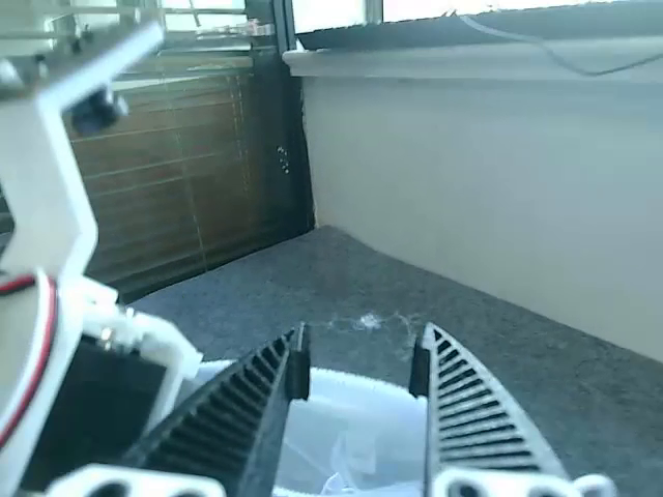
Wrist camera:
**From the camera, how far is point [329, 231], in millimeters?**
739 mm.

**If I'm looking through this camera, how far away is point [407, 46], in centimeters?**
49.0 cm.

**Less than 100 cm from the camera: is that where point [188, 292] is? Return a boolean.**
True

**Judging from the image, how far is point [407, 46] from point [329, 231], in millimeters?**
323 mm.

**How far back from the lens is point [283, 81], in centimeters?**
68.7 cm.

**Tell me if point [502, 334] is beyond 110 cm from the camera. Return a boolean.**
False

